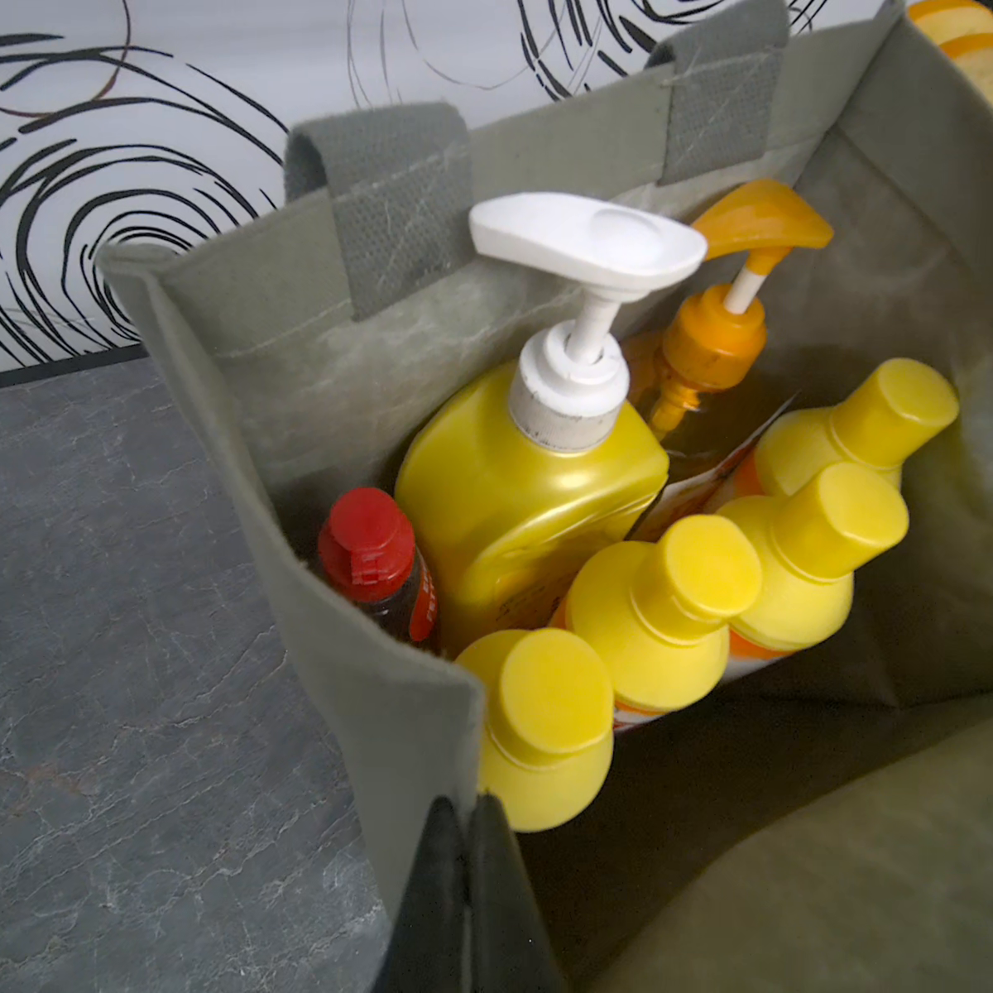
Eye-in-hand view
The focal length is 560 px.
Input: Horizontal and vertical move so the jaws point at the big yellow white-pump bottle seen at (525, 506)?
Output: right 2.1cm, up 0.4cm
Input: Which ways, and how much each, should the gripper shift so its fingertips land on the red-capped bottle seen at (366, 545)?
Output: left 2.8cm, up 0.4cm, forward 7.7cm
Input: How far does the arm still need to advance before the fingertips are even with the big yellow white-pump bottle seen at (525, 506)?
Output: roughly 10.1cm
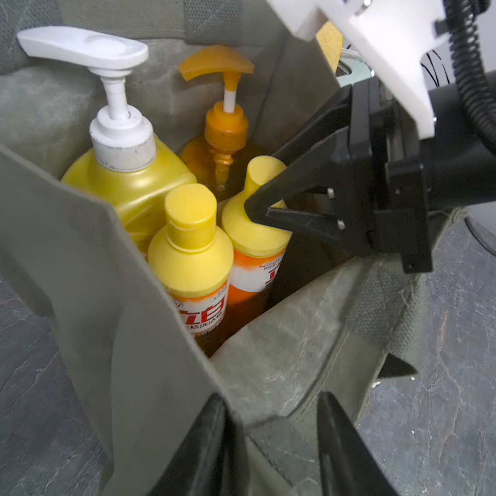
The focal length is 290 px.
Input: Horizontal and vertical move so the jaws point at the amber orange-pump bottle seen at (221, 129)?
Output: left 3.9cm, up 5.3cm
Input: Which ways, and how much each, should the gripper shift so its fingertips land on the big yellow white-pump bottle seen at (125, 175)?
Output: left 8.9cm, up 3.7cm, forward 11.5cm
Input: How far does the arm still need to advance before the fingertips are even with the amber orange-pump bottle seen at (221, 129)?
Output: roughly 17.8cm
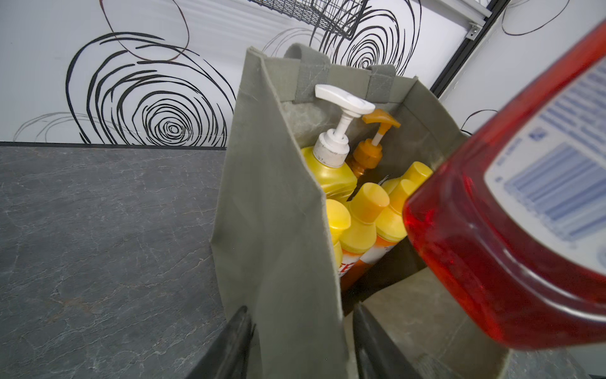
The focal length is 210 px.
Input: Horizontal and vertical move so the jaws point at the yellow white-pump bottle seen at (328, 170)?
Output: right 2.8cm, up 0.7cm
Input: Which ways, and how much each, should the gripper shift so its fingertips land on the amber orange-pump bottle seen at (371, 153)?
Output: right 9.2cm, up 0.4cm, forward 20.4cm
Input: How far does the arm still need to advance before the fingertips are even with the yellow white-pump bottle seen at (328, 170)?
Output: roughly 14.4cm
